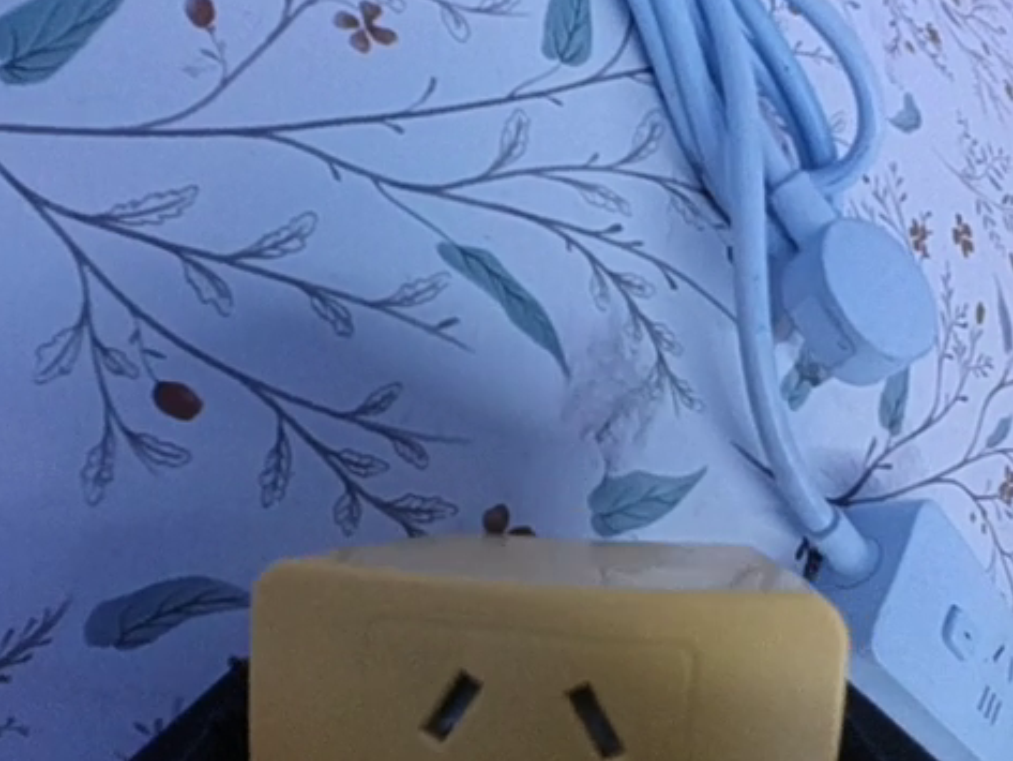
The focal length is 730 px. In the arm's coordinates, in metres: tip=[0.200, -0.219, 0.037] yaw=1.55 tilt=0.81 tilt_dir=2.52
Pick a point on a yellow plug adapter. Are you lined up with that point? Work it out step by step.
Yellow plug adapter: at (547, 727)
Spot straight below the gripper: (532, 701)
Gap right in the image ~ -0.016 m, ignoring height (the point only appears right of the landing spot because of the viewpoint)
Gap up in the image ~ 0.009 m, ignoring height (the point only appears below the landing spot because of the viewpoint)
Image right, in the arm's axes = (cos(yaw), sin(yaw)) = (cos(1.55), sin(1.55)) = (0.021, 1.000)
Image up, in the arm's axes = (-sin(yaw), cos(yaw)) = (-1.000, 0.021)
Move = gap right * image right + gap up * image up = -0.016 * (0.021, 1.000) + 0.009 * (-1.000, 0.021) = (-0.009, -0.016) m
Goal = tip + move = (0.200, -0.219) + (-0.009, -0.016) = (0.191, -0.235) m
Length of the move = sqrt((-0.009)**2 + (-0.016)**2) = 0.018 m
Lined up (within 0.02 m)? 0.018 < 0.02, so yes
